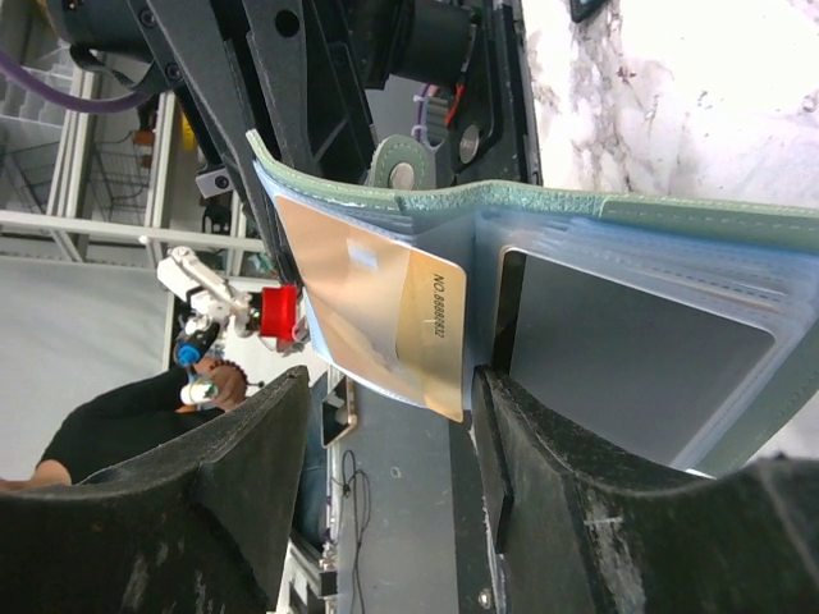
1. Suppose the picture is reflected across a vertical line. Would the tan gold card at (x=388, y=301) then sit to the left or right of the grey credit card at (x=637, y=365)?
right
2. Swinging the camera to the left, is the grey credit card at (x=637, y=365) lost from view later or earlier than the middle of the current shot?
earlier
